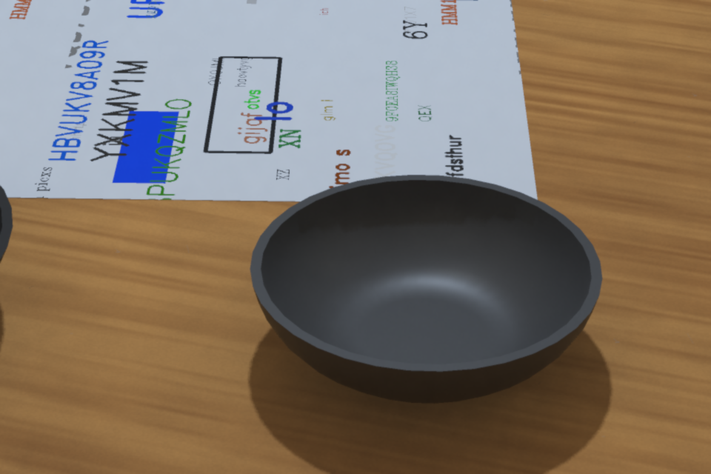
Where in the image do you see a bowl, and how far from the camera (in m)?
(425,285), 0.547 m

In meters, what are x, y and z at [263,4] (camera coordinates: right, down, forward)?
(-0.036, -0.090, 0.714)

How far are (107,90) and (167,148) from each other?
0.047m

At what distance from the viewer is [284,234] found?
531 mm

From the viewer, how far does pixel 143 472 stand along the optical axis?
481mm

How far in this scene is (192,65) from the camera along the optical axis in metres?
0.671

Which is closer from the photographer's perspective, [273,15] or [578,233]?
[578,233]

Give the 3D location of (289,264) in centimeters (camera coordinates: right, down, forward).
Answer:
(-1.9, 0.8, 53.2)

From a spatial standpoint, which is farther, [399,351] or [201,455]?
[399,351]

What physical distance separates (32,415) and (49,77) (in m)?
0.195

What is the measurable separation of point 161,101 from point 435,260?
14.5cm

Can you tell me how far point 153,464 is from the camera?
48.4 cm

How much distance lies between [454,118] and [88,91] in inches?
5.12

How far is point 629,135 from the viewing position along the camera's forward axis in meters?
0.631

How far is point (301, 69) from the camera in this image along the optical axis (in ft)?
2.196

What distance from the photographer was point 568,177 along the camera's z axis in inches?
23.92

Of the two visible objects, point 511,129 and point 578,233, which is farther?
point 511,129

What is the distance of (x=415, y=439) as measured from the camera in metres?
0.493
